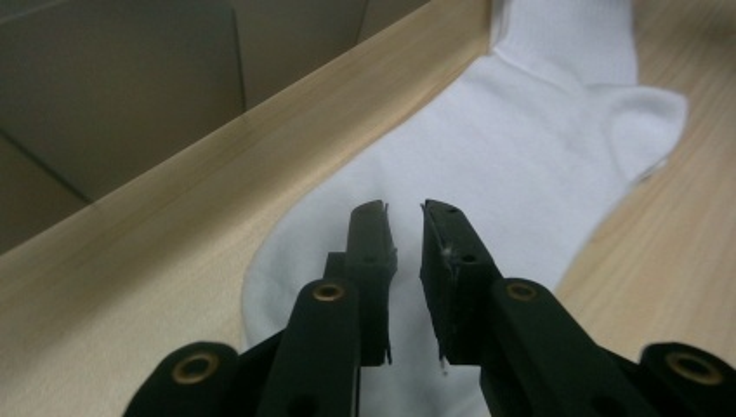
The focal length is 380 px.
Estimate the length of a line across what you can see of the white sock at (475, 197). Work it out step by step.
Actual size ~ 8.8 cm
Opposite edges: (387, 135), (568, 263)
Size in pixels = sqrt((568 - 387)**2 + (263 - 135)**2) = 222 px
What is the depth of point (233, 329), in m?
0.115
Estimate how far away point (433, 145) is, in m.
0.157
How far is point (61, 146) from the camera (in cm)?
9.3
